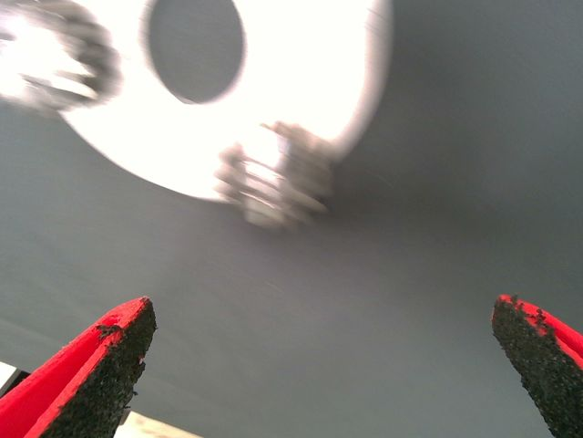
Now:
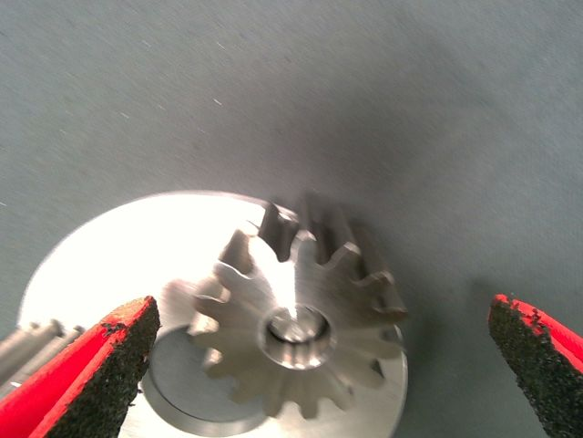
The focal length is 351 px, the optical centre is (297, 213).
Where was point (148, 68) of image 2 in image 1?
out of view
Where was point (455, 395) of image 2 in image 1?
[441, 28]
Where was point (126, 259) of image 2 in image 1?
out of view
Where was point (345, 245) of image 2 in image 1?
moved
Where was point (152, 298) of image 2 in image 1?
on the gripper
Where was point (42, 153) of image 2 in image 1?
out of view
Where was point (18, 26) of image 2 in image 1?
out of view
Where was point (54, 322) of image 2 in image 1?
out of view
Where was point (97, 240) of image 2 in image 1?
out of view
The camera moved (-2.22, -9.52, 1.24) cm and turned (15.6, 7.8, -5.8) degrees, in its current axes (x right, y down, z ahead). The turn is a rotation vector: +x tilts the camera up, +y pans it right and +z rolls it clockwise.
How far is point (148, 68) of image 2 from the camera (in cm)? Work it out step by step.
Match in image 1: out of view, so can't triangulate
Depth ≈ 10.1 cm
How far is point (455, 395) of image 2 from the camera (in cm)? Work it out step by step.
Match in image 1: (441, 28)
Lens distortion: small
Without the rotation = (441, 28) rotated by (-15.6, -7.8, 5.8) degrees = (389, 153)
Disparity in y = 153 − 395 = -242 px
Pixels from centre = 153 − 213 = -60 px
Depth = (focal length × move down − pixels from centre × move ahead) ÷ disparity = (351 × (-9.52) − (-60) × 1.24) ÷ (-242) = (-3341.52 − (-74.4)) ÷ (-242) = -3267.12 ÷ (-242) = 13.5 cm
